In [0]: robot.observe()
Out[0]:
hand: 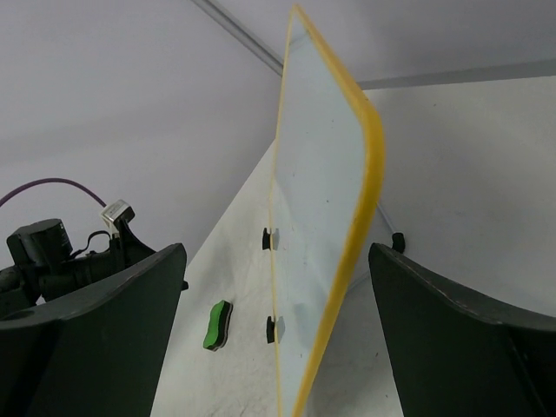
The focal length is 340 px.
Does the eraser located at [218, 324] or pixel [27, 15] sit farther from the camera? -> pixel [27, 15]
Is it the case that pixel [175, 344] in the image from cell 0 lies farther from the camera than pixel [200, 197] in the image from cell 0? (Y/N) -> N
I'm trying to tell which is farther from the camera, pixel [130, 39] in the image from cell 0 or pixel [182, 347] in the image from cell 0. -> pixel [130, 39] in the image from cell 0
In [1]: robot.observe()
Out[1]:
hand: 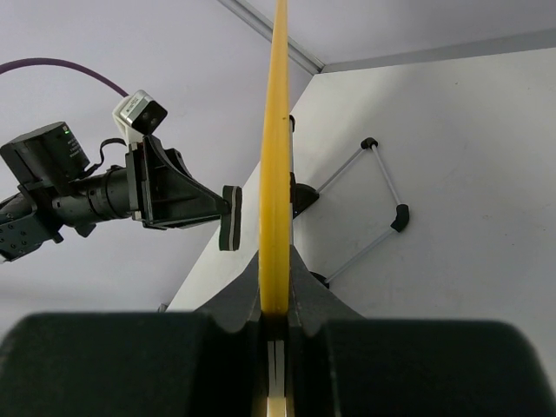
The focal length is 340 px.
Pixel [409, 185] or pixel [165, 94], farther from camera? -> pixel [165, 94]
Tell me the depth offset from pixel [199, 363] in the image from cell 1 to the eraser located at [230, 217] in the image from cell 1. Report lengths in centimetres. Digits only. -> 33.9
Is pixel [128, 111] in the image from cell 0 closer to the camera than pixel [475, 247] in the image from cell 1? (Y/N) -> N
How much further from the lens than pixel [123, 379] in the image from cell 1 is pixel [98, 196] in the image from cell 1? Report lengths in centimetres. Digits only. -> 35.8
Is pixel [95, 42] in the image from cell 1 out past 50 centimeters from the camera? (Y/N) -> Y
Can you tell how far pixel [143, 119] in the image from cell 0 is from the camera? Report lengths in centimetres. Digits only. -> 76.4
